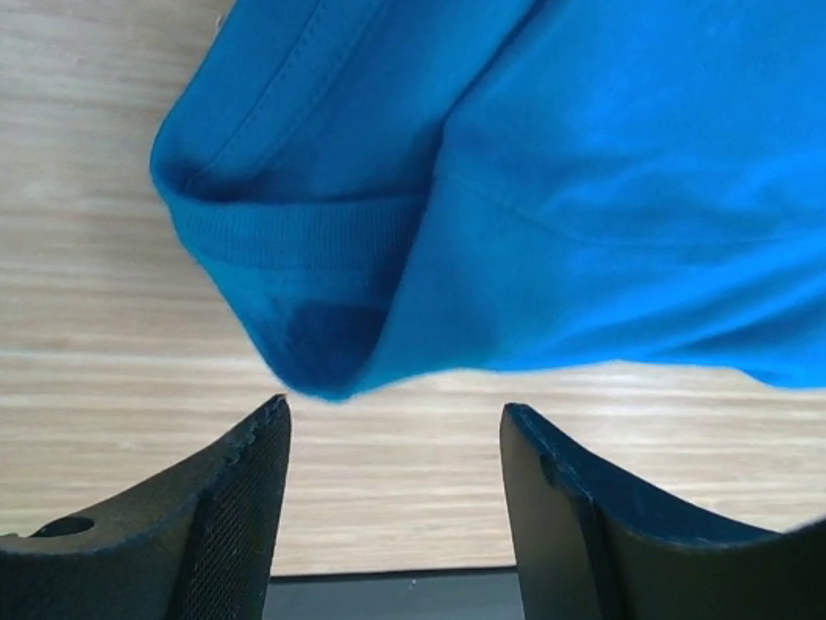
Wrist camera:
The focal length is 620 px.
Tell me how far the end effector's fingertips are from the teal blue t-shirt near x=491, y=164.
[a] 61mm [b] 40mm
Answer:
a
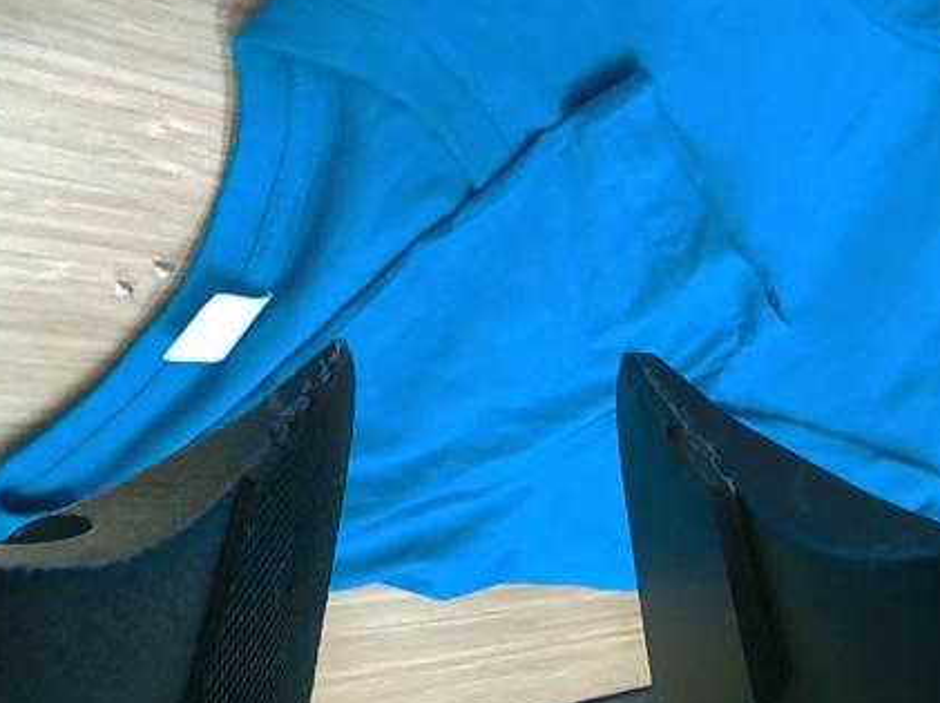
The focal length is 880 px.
Tell me how far the end effector's fingertips are from the small white label.
[a] 119mm [b] 671mm [c] 377mm [d] 212mm
Answer:
a
